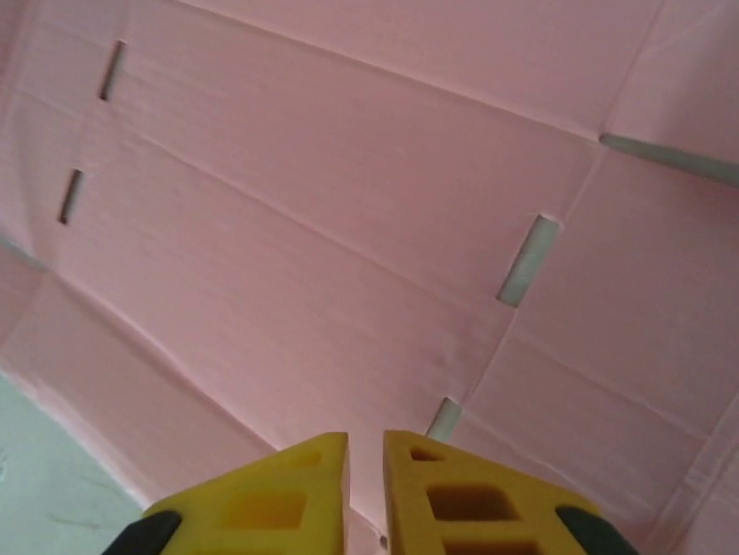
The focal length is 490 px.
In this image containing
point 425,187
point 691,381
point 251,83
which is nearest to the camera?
point 691,381

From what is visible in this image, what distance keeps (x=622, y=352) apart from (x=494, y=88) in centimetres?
6.1

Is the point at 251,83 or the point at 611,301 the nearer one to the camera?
the point at 611,301

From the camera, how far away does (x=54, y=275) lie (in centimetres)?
17.2

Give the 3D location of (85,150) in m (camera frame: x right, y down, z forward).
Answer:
(-0.098, -0.044, 0.166)

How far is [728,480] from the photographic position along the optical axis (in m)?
0.091

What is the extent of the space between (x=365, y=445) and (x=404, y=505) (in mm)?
57

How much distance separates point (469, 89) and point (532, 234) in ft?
0.117

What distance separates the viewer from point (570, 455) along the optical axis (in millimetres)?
102

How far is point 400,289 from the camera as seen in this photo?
11.7cm

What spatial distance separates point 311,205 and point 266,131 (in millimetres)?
26

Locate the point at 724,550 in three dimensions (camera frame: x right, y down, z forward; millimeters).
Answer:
(64, 49, 91)

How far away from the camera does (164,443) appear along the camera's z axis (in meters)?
0.148

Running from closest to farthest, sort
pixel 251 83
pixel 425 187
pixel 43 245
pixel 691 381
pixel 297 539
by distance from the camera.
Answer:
pixel 297 539
pixel 691 381
pixel 425 187
pixel 251 83
pixel 43 245

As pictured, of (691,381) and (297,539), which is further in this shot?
(691,381)

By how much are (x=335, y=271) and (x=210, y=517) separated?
0.231ft

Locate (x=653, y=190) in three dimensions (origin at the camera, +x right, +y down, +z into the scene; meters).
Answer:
(0.055, -0.017, 0.096)

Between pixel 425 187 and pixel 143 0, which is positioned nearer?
pixel 425 187

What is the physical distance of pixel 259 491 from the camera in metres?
0.071

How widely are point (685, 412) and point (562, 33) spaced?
79 mm

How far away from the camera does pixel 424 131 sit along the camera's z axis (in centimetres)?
11.5

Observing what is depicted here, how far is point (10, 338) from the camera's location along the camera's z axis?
18.2cm

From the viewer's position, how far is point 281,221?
13.1 cm
